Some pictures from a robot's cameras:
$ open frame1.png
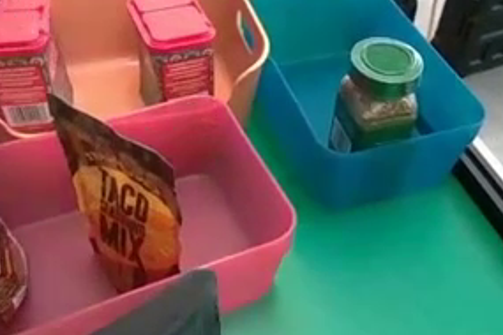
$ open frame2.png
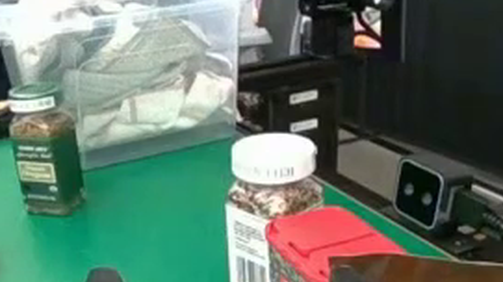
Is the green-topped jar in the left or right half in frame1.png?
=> right
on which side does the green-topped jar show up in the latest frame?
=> left
